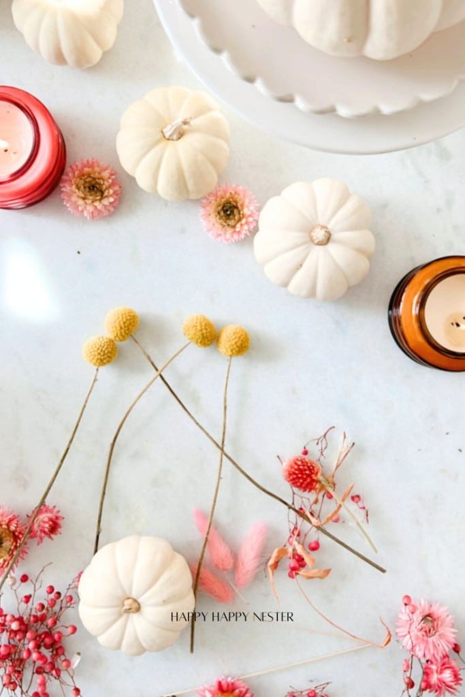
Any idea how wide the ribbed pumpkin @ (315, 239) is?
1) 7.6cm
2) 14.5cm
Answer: 1
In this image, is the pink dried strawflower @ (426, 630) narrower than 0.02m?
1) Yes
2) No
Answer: 2
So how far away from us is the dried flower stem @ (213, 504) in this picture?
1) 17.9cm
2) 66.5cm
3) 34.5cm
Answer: 2
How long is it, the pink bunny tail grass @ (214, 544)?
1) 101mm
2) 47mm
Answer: 2
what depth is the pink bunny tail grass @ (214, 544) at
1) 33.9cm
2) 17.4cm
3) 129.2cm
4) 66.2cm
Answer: 4
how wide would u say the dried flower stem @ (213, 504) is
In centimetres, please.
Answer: 0.3cm.
